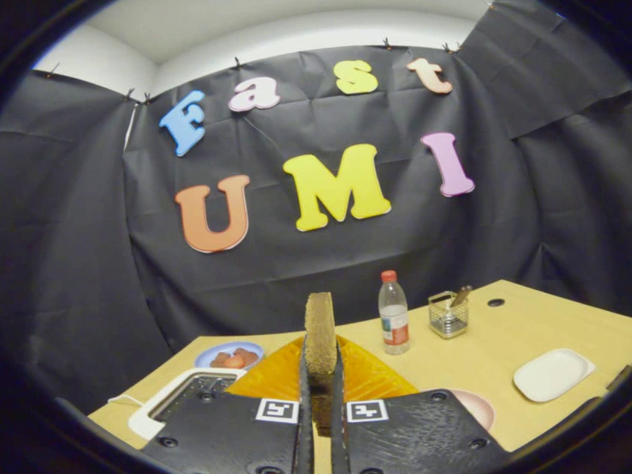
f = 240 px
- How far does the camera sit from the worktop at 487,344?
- Maybe 14.4 inches.
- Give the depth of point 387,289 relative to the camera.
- 18.6 inches, roughly.
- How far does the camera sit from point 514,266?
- 30.9 inches or so.
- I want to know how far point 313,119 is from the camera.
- The depth is 33.7 inches.
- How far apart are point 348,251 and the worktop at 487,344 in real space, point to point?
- Around 23.1 inches, point to point.
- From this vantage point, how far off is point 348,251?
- About 33.4 inches.
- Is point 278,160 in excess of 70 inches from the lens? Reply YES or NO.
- NO.
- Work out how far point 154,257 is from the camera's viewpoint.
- Roughly 31.3 inches from the viewpoint.
